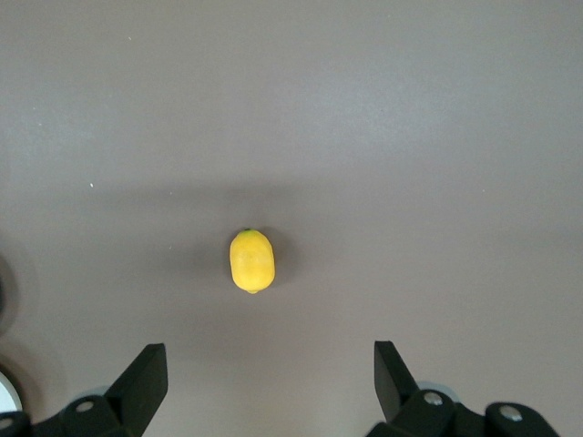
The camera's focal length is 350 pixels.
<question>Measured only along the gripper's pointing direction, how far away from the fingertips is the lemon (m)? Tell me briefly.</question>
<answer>0.30 metres more.</answer>
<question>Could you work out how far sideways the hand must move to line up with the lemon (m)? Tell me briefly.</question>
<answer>Approximately 0.04 metres to the left.</answer>
